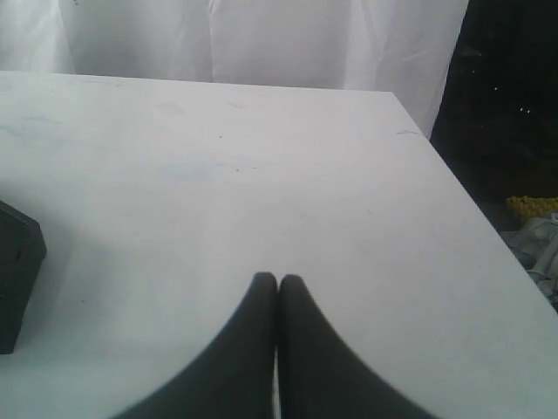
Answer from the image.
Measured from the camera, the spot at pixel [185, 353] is 11.2 inches away.
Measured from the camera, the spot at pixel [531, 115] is 81.8 inches away.
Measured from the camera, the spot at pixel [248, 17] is 26.5 inches away.
